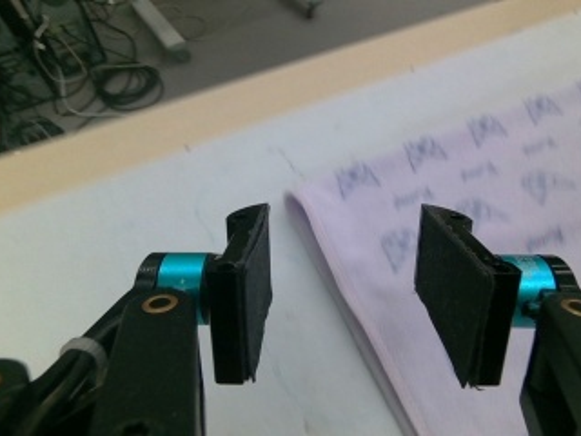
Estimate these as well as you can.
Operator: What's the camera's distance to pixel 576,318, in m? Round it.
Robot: around 0.06 m
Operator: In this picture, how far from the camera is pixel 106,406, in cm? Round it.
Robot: around 5 cm
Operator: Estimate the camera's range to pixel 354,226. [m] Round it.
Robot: around 0.24 m
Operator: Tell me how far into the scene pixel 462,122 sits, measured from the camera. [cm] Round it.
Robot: around 29 cm
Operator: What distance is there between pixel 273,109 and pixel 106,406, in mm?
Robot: around 278 mm
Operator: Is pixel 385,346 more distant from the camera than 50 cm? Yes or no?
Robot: no
